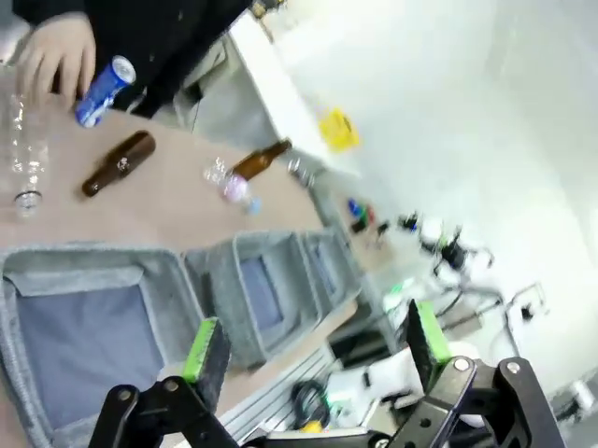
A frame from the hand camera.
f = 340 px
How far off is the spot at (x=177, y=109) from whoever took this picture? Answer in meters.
The spot at (x=177, y=109) sits 2.382 m from the camera.
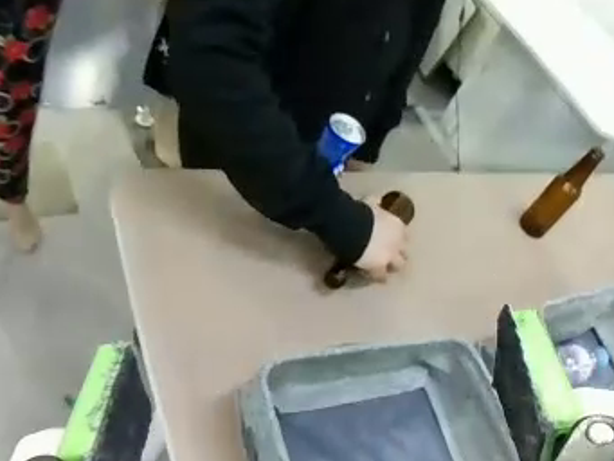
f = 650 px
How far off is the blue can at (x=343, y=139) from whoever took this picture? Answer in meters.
The blue can at (x=343, y=139) sits 0.817 m from the camera.
